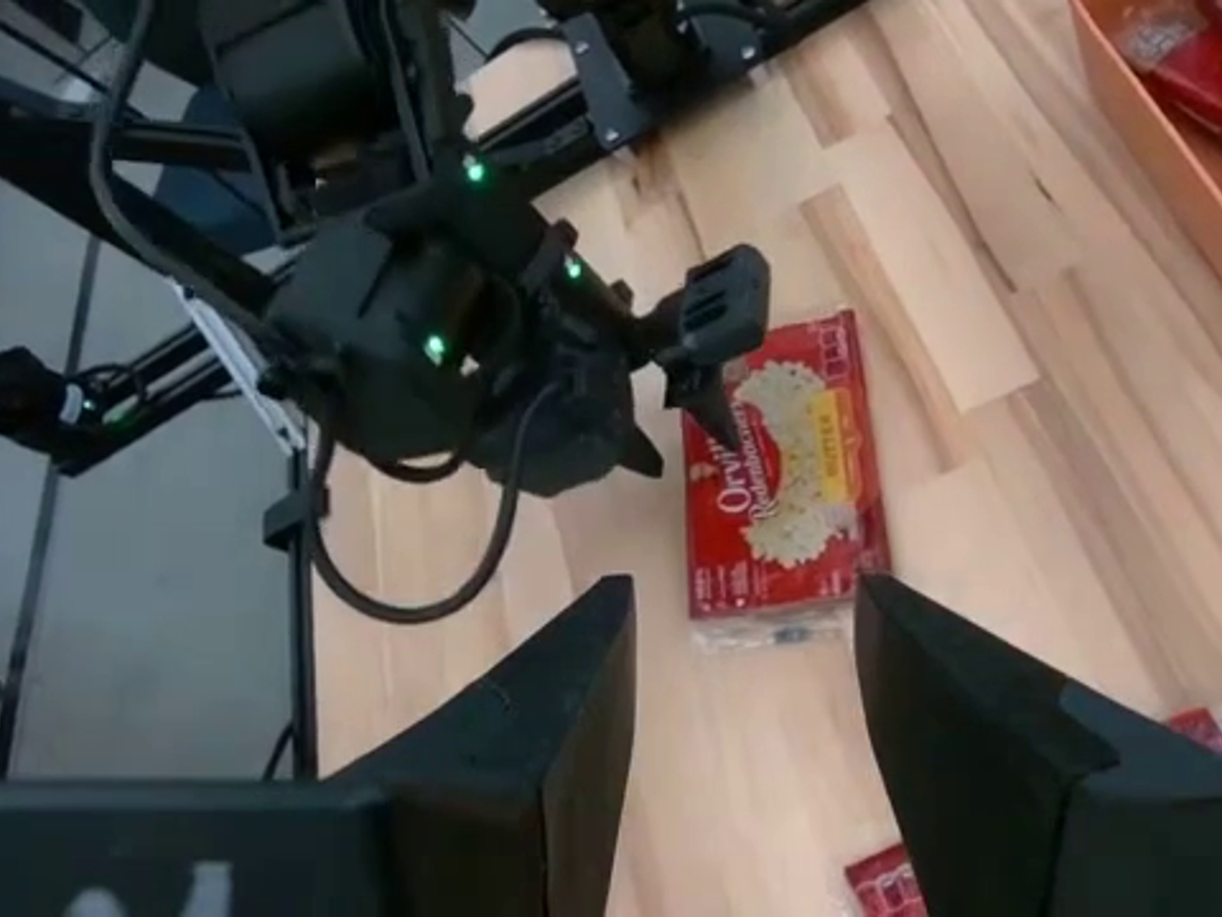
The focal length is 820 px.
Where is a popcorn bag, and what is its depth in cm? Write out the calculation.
Position in the image: (787, 523)
Opposite edges: (688, 494), (877, 469)
Size in the image = √((877 − 688)² + (494 − 469)²) = 191 px
Physical size ≈ 9.8 cm
Distance from the camera = focal length × physical size ÷ size in the image = 820 × 9.8 ÷ 191 = 42.1 cm
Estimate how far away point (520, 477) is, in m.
0.334
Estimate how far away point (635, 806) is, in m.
0.411
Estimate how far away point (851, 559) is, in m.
0.391
